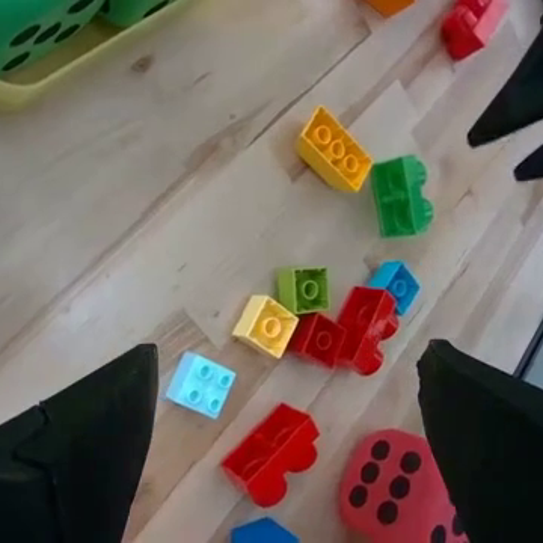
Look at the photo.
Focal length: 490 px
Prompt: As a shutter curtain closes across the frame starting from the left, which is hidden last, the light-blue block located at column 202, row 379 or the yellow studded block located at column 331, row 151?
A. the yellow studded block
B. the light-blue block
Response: A

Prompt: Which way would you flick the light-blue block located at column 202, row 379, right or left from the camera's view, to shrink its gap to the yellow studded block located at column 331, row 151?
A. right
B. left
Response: A

